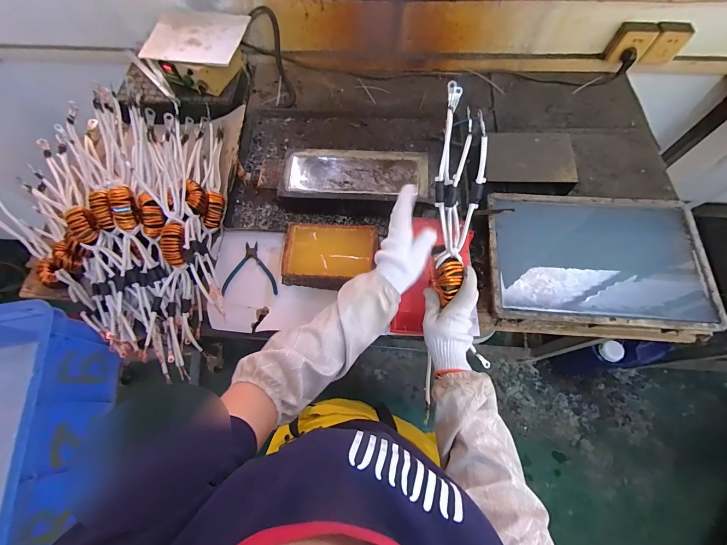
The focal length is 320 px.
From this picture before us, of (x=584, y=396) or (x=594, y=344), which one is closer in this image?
(x=594, y=344)

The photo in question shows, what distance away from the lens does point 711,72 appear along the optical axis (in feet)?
3.22

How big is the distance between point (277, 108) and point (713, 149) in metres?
1.41

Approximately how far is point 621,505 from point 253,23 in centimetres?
204.2

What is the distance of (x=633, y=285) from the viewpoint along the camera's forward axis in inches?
26.02

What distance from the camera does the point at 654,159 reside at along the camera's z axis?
86.0cm

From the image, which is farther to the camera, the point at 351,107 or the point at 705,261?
the point at 351,107

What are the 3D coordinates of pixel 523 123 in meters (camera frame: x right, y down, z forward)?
(0.459, -0.427, 0.931)

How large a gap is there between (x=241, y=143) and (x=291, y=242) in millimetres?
377

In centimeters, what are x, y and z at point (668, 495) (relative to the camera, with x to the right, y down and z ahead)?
(110.5, 80.8, 117.7)

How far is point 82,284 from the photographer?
2.539 feet

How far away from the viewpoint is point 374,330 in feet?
1.47

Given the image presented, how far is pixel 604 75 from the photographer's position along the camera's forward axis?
960 mm

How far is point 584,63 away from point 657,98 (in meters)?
0.38

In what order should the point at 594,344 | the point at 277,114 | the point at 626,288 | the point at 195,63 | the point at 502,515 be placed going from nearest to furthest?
1. the point at 502,515
2. the point at 626,288
3. the point at 195,63
4. the point at 277,114
5. the point at 594,344

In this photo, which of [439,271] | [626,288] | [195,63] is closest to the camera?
[439,271]

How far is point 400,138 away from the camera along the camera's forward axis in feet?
2.93

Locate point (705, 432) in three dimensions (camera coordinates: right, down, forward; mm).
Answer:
(1307, 612, 1239)

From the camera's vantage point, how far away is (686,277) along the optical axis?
2.177 ft

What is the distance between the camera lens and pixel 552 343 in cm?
119.6

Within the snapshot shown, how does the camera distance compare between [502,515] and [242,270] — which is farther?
[242,270]

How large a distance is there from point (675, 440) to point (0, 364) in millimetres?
2174

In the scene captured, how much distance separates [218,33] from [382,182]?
2.012 feet
